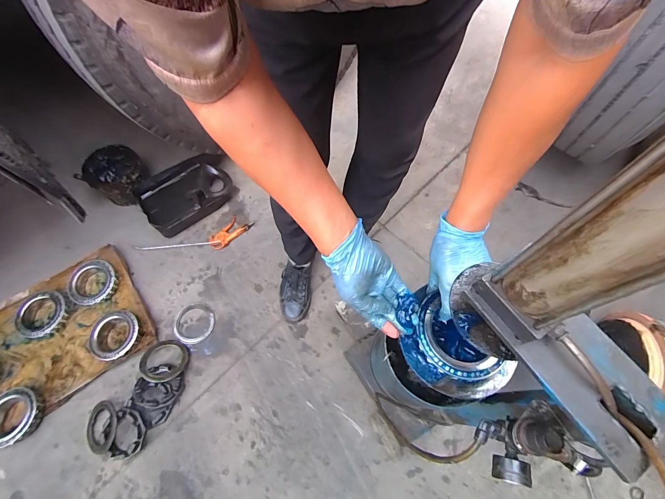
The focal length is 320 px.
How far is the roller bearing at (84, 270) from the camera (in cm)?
101.2
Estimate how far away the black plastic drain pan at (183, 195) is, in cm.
111.5
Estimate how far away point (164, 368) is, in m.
0.892
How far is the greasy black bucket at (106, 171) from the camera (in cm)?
111.3
